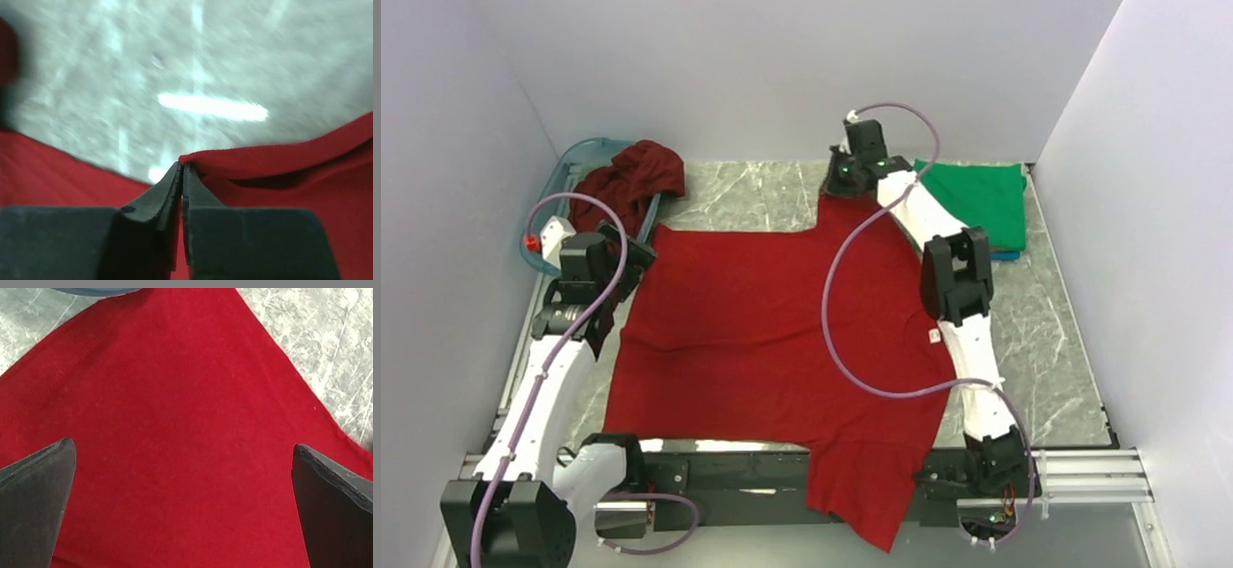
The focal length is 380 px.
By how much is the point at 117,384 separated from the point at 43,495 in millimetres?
200

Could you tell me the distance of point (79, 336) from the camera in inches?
11.60

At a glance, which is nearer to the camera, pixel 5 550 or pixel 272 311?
pixel 5 550

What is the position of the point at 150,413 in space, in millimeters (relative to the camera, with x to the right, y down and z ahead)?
(-31, -13, 334)

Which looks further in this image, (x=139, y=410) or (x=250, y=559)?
(x=250, y=559)

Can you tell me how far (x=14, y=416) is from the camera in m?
0.274

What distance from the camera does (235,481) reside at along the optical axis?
392 millimetres

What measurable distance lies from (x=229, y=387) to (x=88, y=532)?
18.9cm

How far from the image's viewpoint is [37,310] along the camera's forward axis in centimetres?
27.9

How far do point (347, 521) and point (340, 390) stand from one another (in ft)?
1.391

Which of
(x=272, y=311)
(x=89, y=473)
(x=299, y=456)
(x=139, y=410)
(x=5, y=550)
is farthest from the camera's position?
(x=272, y=311)

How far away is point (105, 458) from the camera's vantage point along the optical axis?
1.030 feet

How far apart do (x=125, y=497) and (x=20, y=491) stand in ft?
0.728

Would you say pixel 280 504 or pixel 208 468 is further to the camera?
pixel 280 504

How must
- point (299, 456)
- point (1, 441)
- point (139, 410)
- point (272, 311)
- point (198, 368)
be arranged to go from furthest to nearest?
1. point (272, 311)
2. point (198, 368)
3. point (139, 410)
4. point (1, 441)
5. point (299, 456)

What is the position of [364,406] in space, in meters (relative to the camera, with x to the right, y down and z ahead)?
(0.244, -0.030, 0.510)

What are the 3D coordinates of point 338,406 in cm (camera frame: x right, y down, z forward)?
(19.5, -2.8, 47.9)

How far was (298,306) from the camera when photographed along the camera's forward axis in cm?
42.9

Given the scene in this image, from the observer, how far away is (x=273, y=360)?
1.344 feet

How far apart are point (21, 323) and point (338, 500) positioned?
0.839 feet

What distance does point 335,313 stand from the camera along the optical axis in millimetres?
467

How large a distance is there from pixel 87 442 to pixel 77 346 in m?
0.076

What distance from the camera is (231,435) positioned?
0.385m
